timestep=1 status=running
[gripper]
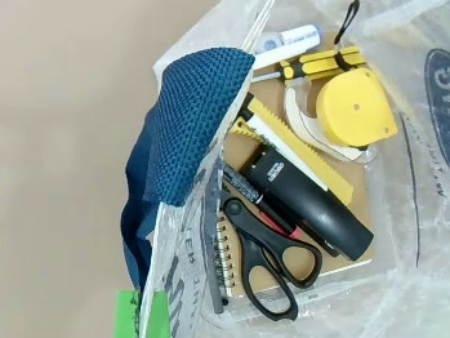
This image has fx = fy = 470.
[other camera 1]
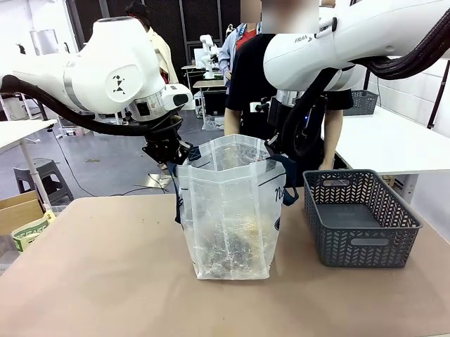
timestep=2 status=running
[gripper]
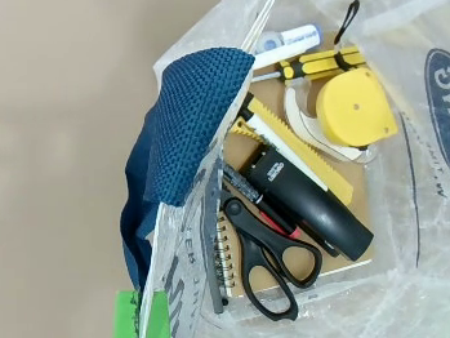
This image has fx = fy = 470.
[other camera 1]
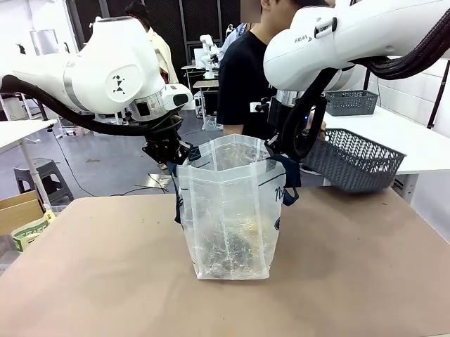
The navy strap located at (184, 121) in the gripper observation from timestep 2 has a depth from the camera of 4.9 inches.
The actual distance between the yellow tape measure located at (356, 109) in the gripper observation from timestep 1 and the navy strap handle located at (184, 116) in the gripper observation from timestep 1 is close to 11.1 inches.
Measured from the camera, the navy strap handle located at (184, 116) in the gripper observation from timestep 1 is 5.3 inches away.
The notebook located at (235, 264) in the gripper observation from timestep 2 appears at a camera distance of 14.8 inches.
